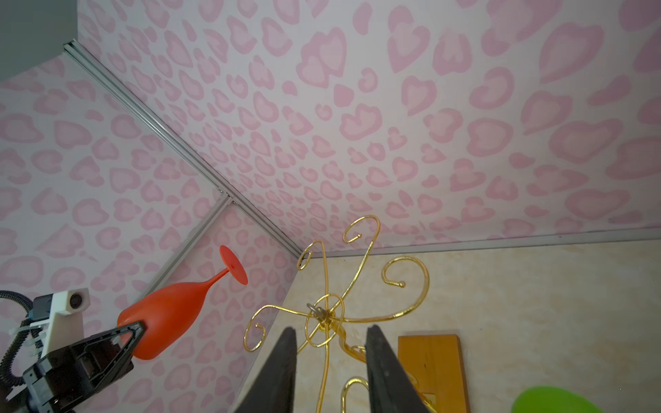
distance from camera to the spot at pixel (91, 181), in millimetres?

642 millimetres

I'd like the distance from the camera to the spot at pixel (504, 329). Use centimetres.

41 centimetres

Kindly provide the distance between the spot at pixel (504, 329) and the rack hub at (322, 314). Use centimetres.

37 centimetres

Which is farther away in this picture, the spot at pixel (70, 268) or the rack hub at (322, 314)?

the spot at pixel (70, 268)

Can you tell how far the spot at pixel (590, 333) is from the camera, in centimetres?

35 centimetres

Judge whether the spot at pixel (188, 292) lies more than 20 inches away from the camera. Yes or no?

no

